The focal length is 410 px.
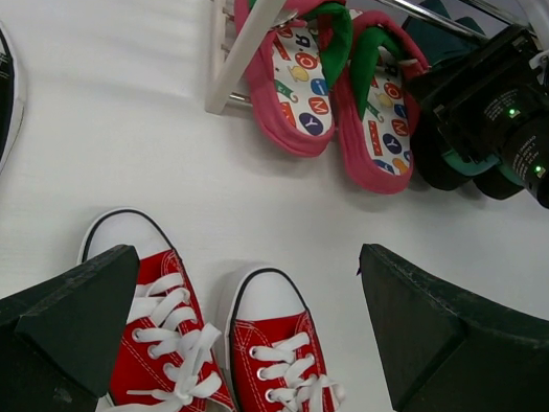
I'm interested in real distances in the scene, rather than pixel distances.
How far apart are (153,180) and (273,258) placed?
13.7 centimetres

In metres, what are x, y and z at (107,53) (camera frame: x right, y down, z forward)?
(-0.170, -0.155, 0.410)

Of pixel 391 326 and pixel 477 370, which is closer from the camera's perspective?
pixel 477 370

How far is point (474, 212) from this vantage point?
0.58 metres

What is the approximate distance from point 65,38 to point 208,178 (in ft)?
0.65

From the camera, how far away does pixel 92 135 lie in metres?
0.37

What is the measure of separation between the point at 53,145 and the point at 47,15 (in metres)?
0.15

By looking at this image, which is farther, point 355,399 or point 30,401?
point 355,399

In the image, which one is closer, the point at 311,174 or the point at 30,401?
the point at 30,401

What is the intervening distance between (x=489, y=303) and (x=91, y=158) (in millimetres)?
348

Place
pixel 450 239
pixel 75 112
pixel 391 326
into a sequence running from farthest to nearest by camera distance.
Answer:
pixel 450 239 → pixel 75 112 → pixel 391 326

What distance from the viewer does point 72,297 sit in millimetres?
99

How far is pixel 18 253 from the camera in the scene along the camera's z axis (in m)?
0.30

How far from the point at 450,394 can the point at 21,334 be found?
3.38 inches

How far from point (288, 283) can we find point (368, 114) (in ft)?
0.70

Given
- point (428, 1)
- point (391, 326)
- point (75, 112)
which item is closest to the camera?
point (391, 326)

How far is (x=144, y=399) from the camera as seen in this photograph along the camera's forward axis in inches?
10.30

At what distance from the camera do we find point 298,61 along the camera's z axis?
17.27 inches

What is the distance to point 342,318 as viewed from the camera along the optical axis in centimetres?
41.0

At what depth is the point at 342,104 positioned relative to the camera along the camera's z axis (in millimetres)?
452

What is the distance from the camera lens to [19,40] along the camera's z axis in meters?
0.37

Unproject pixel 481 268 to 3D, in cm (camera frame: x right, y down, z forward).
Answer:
(26.9, 8.1, 53.5)

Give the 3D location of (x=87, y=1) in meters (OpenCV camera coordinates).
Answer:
(-0.198, -0.216, 0.424)
